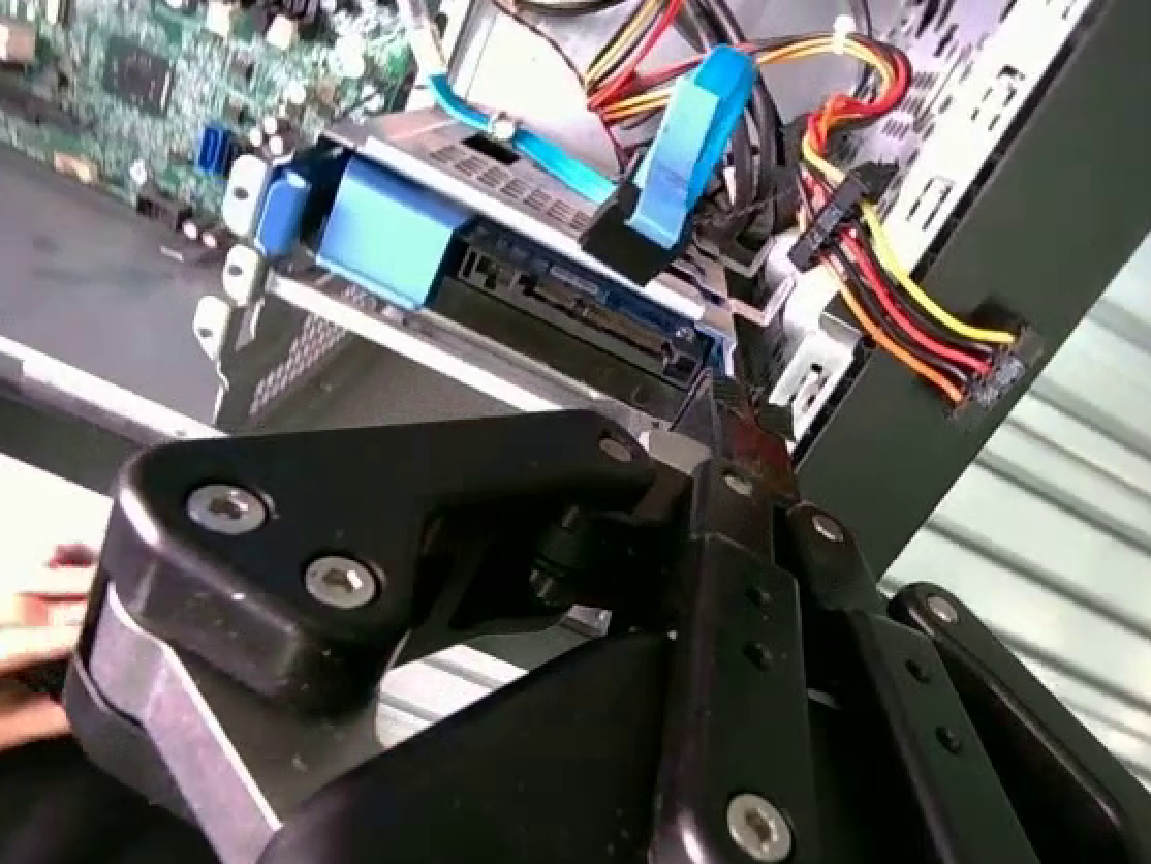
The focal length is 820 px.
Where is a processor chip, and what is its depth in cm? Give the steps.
Pixel: (135, 75)
Opposite edges: (124, 99), (148, 51)
Size in the image = √((148 - 124)² + (99 - 51)²) = 54 px
True size ≈ 2.0 cm
Distance from the camera = focal length × true size / size in the image = 820 × 2.0 / 54 = 30.4 cm
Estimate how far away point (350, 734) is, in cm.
7.2
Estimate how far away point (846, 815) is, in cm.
8.1
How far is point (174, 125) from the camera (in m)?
0.302
